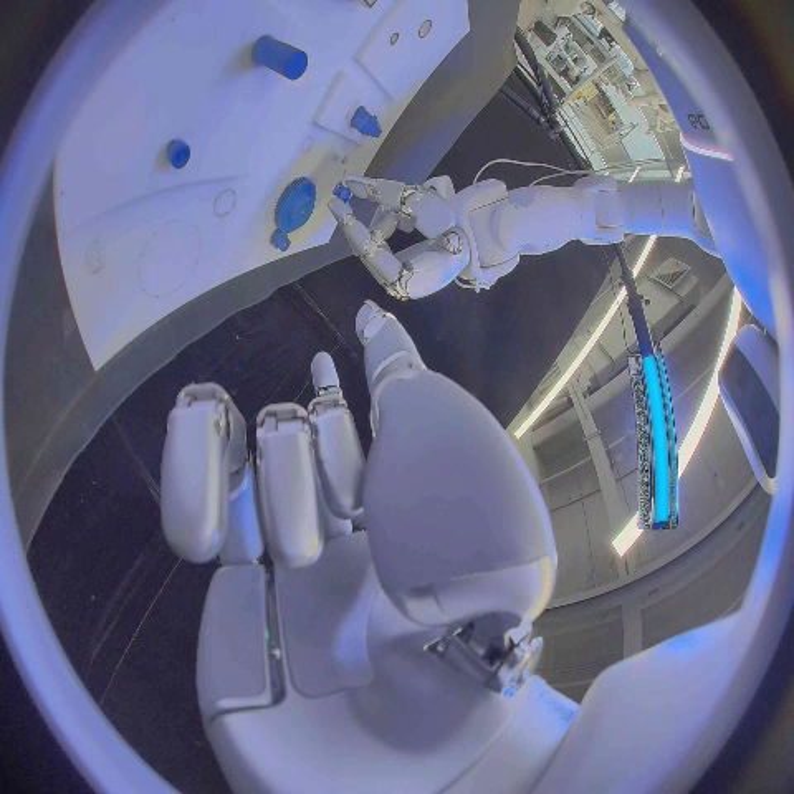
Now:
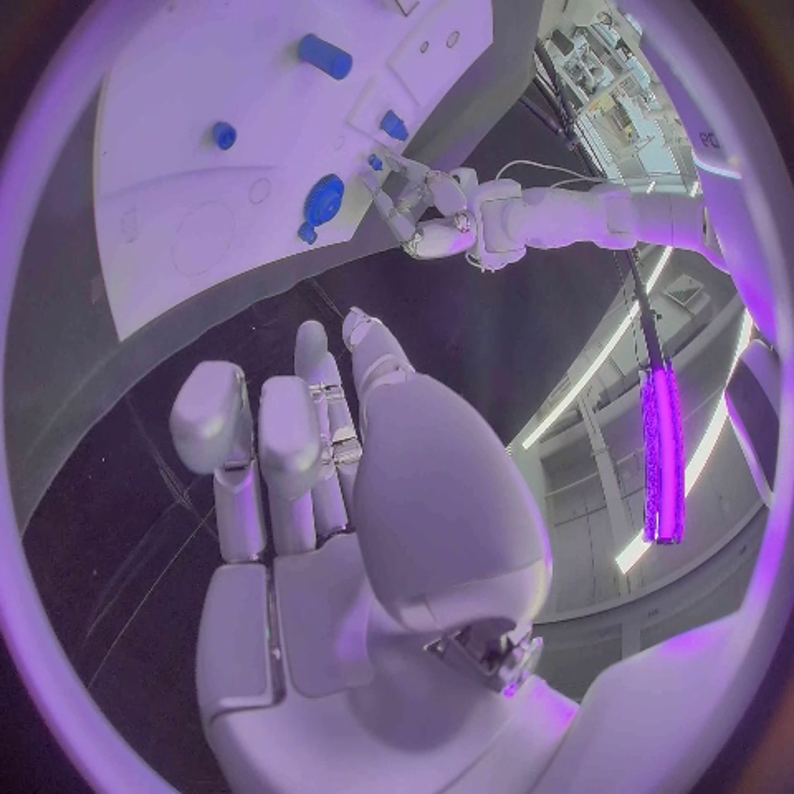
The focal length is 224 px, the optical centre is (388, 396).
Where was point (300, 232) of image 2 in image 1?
[272, 239]
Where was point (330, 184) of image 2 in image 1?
[300, 188]
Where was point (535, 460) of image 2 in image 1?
[528, 449]
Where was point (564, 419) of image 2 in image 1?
[555, 406]
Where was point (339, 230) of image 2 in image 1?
[315, 234]
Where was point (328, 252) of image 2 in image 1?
[305, 256]
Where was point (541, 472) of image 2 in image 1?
[535, 460]
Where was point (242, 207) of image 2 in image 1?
[208, 222]
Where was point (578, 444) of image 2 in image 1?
[569, 430]
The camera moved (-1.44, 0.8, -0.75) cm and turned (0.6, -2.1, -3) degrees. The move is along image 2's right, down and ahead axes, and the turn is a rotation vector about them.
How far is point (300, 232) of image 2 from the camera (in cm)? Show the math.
Same point in image 1: (272, 239)
Lens distortion: too large to triangulate
Estimated depth ≈ 25.5 cm
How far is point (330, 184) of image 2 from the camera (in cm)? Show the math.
Same point in image 1: (300, 188)
Lens distortion: too large to triangulate
Estimated depth ≈ 21.8 cm
